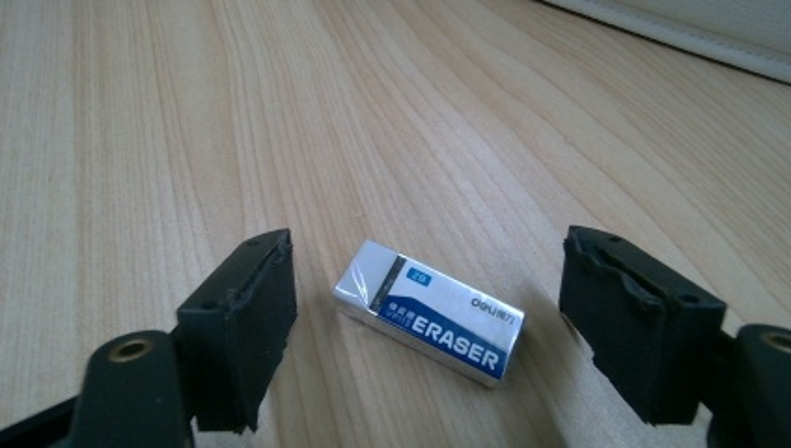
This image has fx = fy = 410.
A grasp on the eraser requires a jaw opening of about 1.8 centimeters.
End to end, the eraser spans about 4.1 centimeters.
The eraser has a depth from the camera of 9.3 centimeters.
